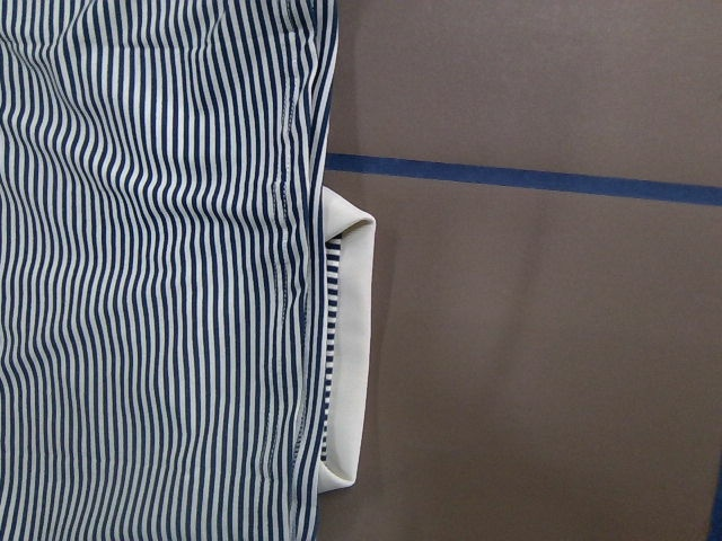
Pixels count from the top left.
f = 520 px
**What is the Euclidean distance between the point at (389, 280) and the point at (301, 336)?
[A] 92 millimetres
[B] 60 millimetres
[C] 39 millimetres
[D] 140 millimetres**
[B] 60 millimetres

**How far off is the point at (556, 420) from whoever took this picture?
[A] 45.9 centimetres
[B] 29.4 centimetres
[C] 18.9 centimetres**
[B] 29.4 centimetres

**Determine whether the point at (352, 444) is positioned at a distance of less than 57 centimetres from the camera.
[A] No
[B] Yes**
[B] Yes

